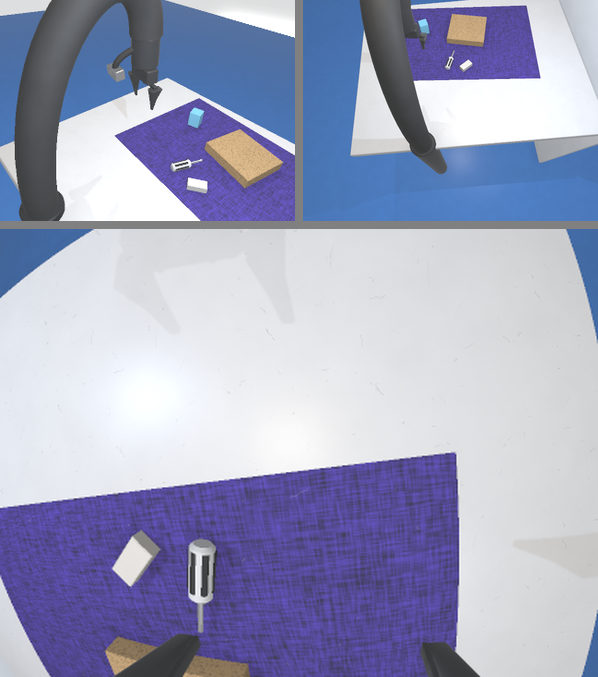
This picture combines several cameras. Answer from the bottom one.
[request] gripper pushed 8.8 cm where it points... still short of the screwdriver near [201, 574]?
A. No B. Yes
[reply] B
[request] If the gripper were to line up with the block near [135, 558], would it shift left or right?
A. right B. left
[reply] B
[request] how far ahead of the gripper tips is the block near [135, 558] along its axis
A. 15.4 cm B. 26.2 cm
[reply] A
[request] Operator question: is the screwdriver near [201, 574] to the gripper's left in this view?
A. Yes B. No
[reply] A
